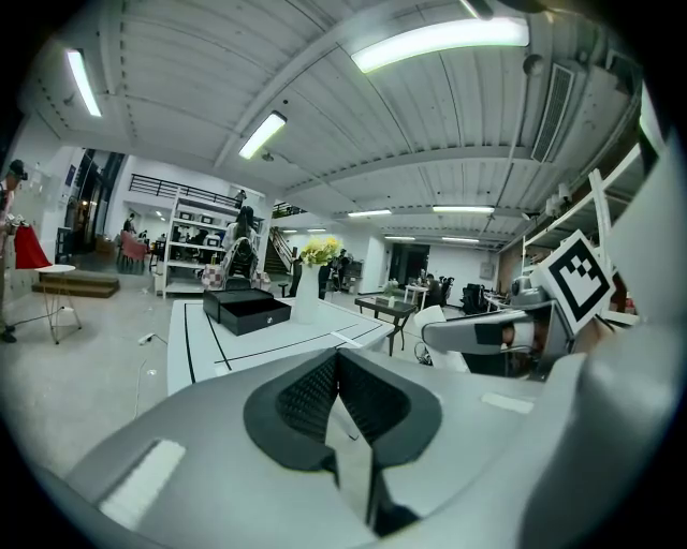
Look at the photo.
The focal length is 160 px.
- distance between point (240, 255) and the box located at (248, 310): 1.29 m.
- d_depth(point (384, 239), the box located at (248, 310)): 4.49 m.
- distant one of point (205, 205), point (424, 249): Point (424, 249).
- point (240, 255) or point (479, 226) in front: Point (240, 255).
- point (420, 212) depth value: 3.83 m.
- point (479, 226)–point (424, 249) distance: 1.84 m.
